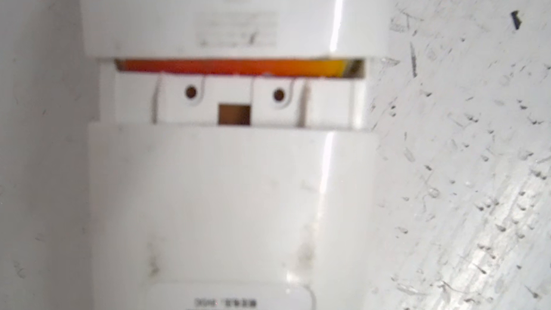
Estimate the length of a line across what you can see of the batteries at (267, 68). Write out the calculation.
True span ≈ 4.6 cm
Opposite edges: (116, 68), (364, 68)
Span in pixels = 364 - 116 = 248 px
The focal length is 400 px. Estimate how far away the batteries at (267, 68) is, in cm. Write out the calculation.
Distance from the camera = focal length * true span / span in pixels = 400 * 4.6 / 248 = 7.4 cm
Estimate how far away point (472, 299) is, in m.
0.142
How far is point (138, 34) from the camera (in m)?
0.070
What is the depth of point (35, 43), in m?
0.162
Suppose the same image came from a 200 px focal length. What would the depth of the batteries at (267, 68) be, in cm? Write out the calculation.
Distance from the camera = focal length * true span / span in pixels = 200 * 4.6 / 248 = 3.7 cm
